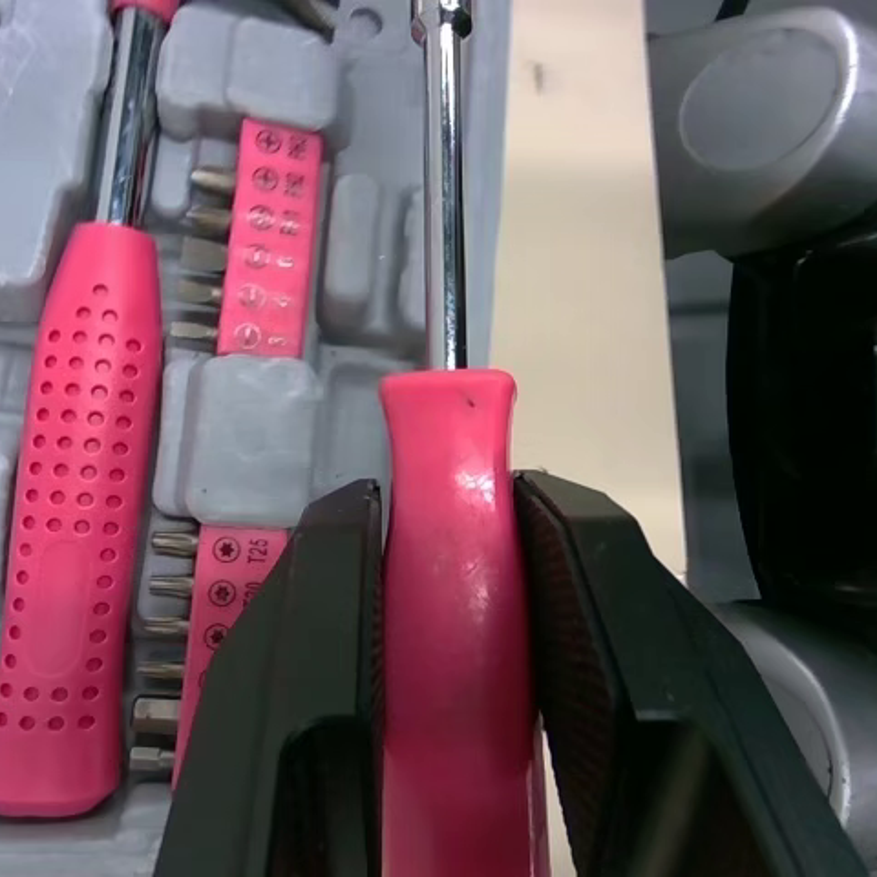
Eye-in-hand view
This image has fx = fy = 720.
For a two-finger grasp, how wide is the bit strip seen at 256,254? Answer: Roughly 16 mm.
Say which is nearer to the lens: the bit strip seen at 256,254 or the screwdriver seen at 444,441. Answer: The screwdriver.
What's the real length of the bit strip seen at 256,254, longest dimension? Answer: Roughly 45 mm.
